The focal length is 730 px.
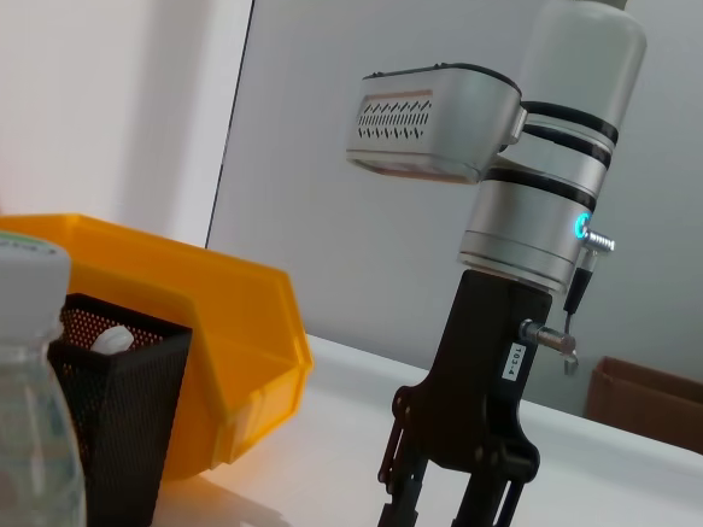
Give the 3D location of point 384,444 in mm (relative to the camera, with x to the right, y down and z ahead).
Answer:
(26, 144, 584)

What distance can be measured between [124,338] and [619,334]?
273.4 centimetres

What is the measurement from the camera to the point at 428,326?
865 millimetres

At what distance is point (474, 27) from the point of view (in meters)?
0.818

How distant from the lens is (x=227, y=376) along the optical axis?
20.49 inches

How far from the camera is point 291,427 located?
1.889ft

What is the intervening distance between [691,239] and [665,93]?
540mm

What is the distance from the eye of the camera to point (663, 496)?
0.612 metres

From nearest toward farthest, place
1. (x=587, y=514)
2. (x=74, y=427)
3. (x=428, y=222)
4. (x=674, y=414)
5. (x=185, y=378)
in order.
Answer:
(x=74, y=427) → (x=185, y=378) → (x=587, y=514) → (x=428, y=222) → (x=674, y=414)

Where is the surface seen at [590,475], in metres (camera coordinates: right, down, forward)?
(0.199, 0.177, 0.618)

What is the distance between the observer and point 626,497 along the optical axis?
0.591m

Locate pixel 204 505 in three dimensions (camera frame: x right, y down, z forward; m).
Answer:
(-0.086, 0.142, 0.433)

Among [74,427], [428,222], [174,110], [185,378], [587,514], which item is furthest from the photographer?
[428,222]

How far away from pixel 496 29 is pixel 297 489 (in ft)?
1.837

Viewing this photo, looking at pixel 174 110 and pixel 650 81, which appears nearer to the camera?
pixel 174 110

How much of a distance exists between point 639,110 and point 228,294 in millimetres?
2496

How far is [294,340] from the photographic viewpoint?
0.527 m

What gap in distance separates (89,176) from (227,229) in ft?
0.878

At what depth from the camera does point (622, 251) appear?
9.094 feet

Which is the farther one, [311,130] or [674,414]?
[674,414]

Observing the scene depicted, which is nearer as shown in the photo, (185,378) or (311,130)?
(185,378)

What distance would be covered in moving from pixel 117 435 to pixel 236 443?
0.339 feet

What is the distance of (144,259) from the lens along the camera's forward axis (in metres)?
0.553
